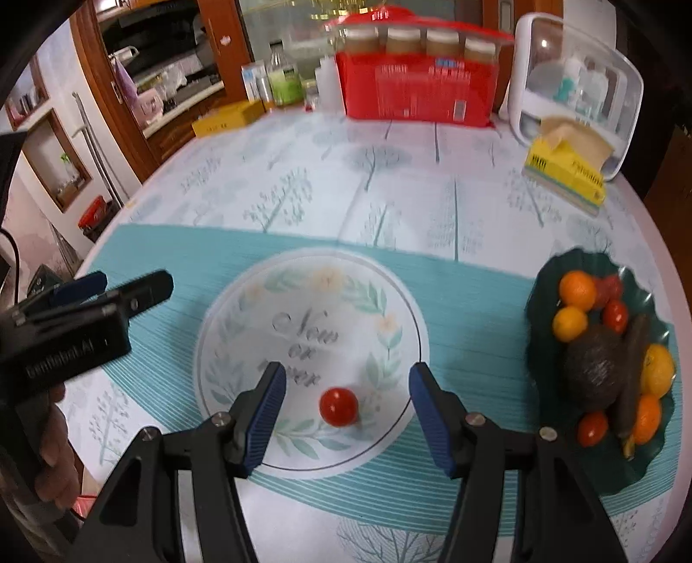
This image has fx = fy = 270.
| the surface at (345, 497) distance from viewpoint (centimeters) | 14.5 |
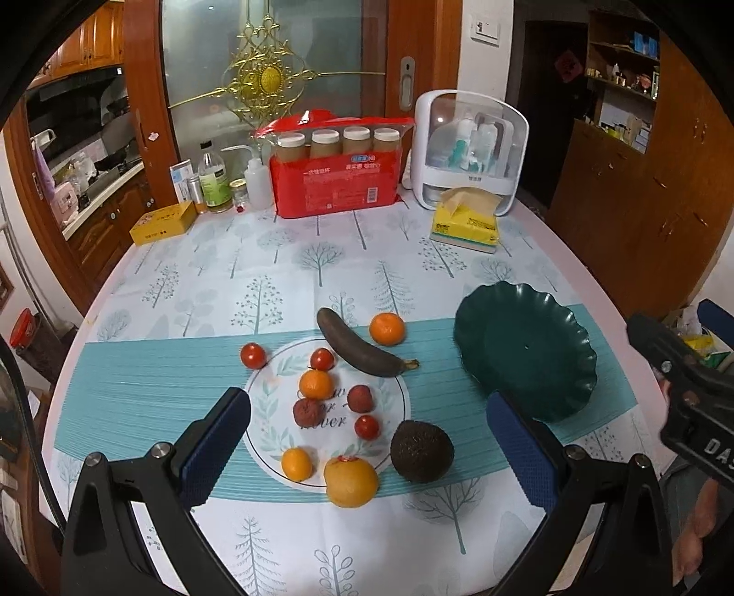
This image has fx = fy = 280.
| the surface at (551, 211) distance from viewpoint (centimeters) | 188.4 |
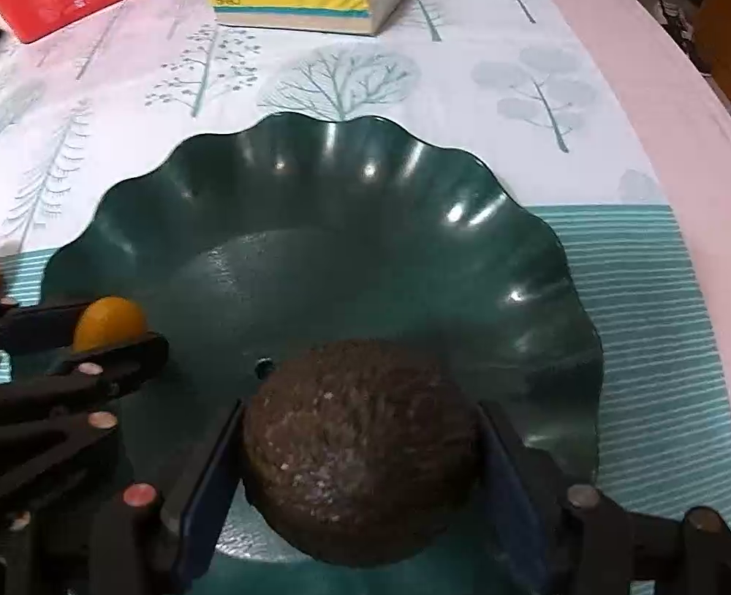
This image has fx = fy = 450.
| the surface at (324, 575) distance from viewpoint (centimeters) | 13.4 |
